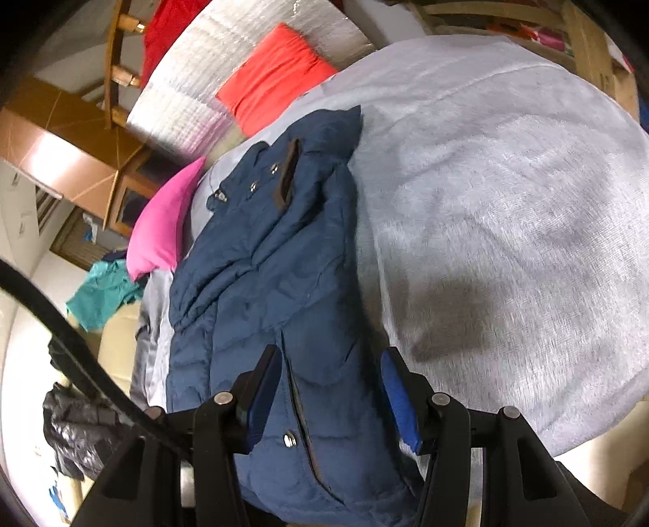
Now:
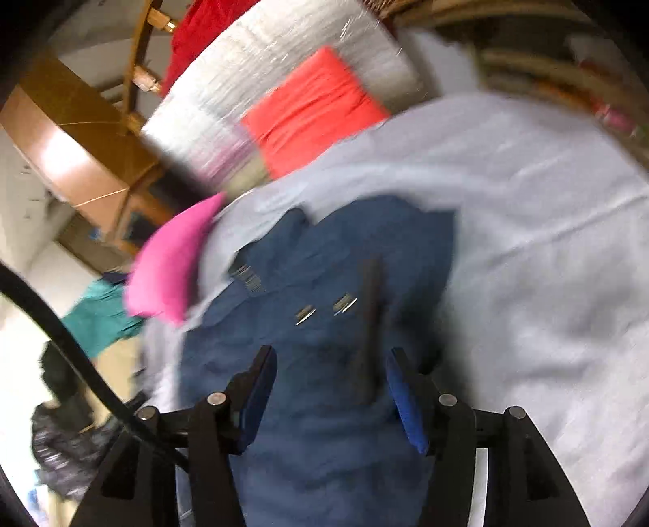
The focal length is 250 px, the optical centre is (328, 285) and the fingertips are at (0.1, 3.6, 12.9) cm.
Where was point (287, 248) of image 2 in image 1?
[250, 168]
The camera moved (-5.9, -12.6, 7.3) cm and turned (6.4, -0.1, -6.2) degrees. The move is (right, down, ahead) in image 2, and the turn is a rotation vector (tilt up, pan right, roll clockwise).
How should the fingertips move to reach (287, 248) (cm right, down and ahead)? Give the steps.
Match in image 1: (250, 168)
Lens distortion: too large to triangulate
Estimated depth ~ 34.6 cm
Right of the camera = (x - centre x) * depth / focal length = (287 - 328) * 34.6 / 250 = -5.7 cm
Down from the camera = (y - centre y) * depth / focal length = (248 - 285) * 34.6 / 250 = -5.1 cm
Offset = (right, down, depth) - fingertips = (-5.7, -5.1, 34.6) - (0.1, 3.6, 12.9) = (-5.8, -8.7, 21.7) cm
Between the fingers? no
